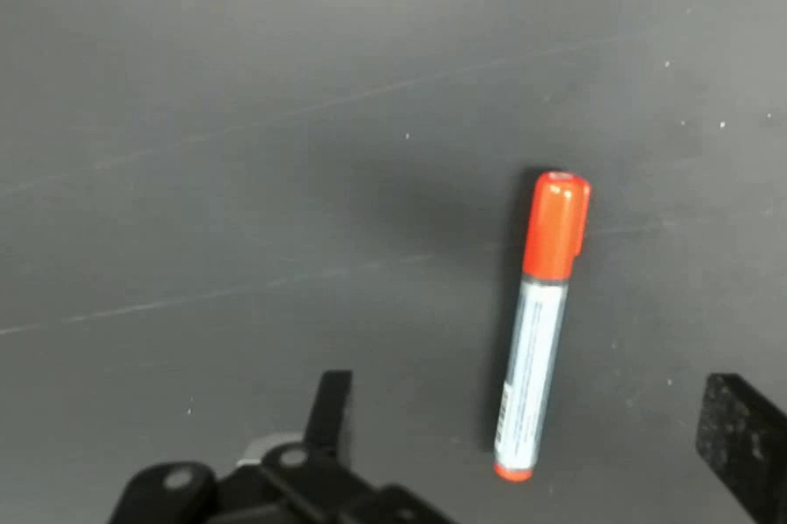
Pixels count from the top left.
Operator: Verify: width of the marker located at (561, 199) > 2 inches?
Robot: nope
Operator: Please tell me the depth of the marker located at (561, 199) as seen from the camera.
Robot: roughly 9.0 inches
